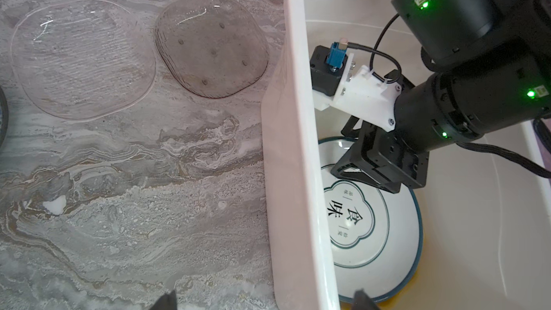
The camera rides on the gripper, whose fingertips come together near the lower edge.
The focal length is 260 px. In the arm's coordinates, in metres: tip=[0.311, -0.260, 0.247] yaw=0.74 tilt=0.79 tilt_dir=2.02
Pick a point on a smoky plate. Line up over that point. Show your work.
Smoky plate: pixel (212, 47)
Going straight down, the gripper lands at: (209, 257)
Gap right in the picture ≈ -0.010 m
Gap up in the picture ≈ 0.265 m
Picture right, in the arm's axes = (cos(yaw), sin(yaw)) = (cos(0.74), sin(0.74)) = (0.738, 0.674)
Picture up, in the arm's axes = (-sin(yaw), cos(yaw)) = (-0.674, 0.738)
Move = gap right · picture right + gap up · picture up = -0.010 · (0.738, 0.674) + 0.265 · (-0.674, 0.738) = (-0.186, 0.189) m
New position = tip + move = (0.311, -0.260) + (-0.186, 0.189) = (0.125, -0.071) m
Distance to move = √((-0.186)² + 0.189²) = 0.265 m
Already lined up (within 0.02 m)? 0.265 ≥ 0.02, so no
